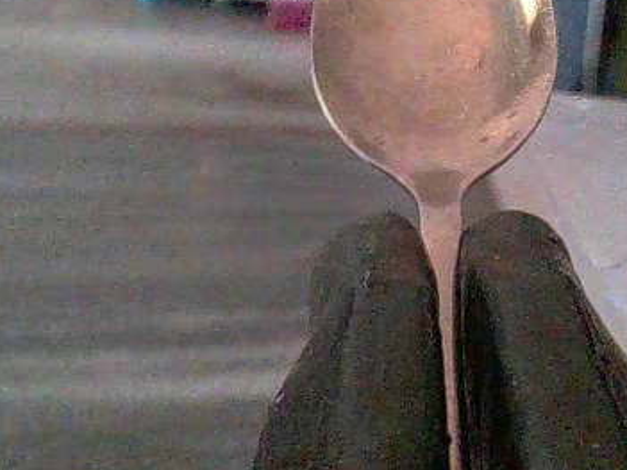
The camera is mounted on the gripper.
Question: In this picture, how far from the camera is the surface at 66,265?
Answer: about 226mm

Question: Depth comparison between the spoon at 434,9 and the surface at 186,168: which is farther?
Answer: the surface at 186,168

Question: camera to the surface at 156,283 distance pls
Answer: about 222mm

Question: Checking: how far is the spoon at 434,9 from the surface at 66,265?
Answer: about 151mm

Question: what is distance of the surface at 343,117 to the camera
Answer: about 121mm

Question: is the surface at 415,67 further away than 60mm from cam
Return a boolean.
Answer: true

